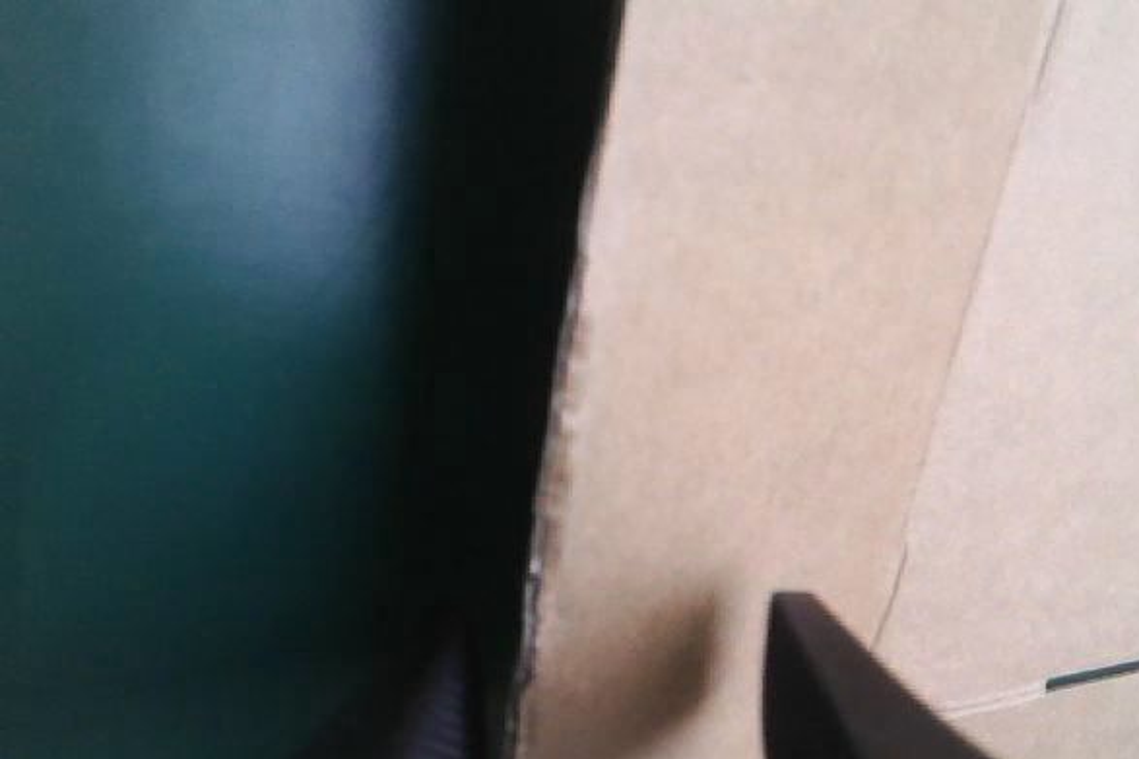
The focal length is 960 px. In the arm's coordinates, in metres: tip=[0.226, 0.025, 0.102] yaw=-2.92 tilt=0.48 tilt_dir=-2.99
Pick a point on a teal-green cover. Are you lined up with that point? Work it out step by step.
Teal-green cover: pixel (195, 389)
Going straight down, the gripper lands at: (535, 568)
Gap right in the image ~ -0.040 m
Gap up in the image ~ 0.037 m
Image right, in the arm's axes = (cos(yaw), sin(yaw)) = (cos(-2.92), sin(-2.92)) = (-0.976, -0.220)
Image up, in the arm's axes = (-sin(yaw), cos(yaw)) = (0.220, -0.976)
Move = gap right * image right + gap up * image up = -0.040 * (-0.976, -0.220) + 0.037 * (0.220, -0.976) = (0.047, -0.027) m
Target = tip + move = (0.226, 0.025) + (0.047, -0.027) = (0.273, -0.002) m
Length of the move = sqrt(0.047**2 + (-0.027)**2) = 0.054 m
Lined up (within 0.02 m)? 0.054 >= 0.02, so no
